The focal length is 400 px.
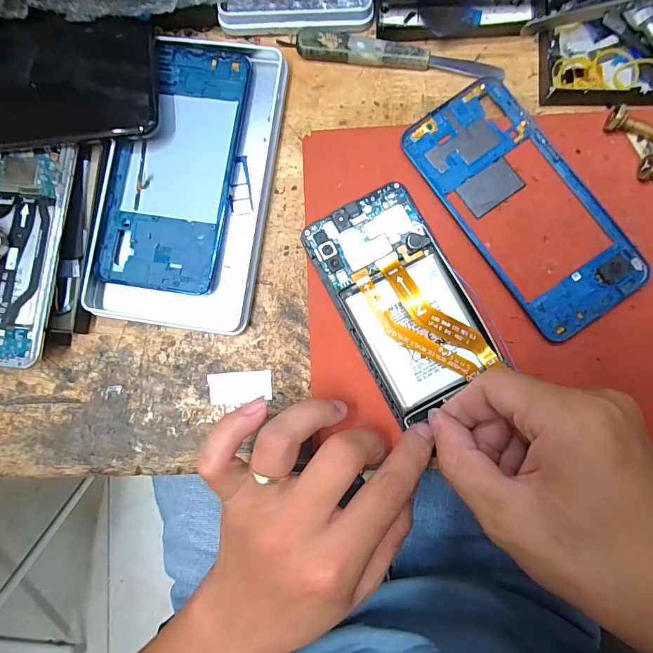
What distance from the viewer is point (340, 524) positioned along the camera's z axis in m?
0.187

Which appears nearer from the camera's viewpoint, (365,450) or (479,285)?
(365,450)

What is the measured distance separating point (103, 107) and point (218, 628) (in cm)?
36.1

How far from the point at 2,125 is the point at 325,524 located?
1.009 feet

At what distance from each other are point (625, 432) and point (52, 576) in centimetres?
116.0

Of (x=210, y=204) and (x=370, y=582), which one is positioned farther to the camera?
(x=210, y=204)

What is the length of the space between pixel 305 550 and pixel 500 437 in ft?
0.372

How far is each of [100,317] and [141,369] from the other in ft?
0.141

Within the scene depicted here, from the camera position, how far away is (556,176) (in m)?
0.244

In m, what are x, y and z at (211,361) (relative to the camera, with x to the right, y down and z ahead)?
(-0.072, 0.022, 0.251)

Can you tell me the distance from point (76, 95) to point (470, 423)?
346mm

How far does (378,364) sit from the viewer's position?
23.6cm

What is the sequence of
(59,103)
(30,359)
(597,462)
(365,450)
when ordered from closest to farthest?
(597,462) → (365,450) → (30,359) → (59,103)

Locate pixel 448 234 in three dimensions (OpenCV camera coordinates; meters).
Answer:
(0.074, -0.056, 0.245)

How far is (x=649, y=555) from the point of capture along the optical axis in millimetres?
146

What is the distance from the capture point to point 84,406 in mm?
251

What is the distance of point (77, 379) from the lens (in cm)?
25.2

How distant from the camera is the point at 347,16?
25.2cm

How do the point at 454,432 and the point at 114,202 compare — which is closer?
the point at 454,432

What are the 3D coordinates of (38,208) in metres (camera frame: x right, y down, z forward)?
(-0.173, -0.071, 0.242)

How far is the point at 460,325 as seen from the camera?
0.230m

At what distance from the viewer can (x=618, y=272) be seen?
0.234 meters

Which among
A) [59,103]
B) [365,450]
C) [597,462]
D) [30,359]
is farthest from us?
[59,103]
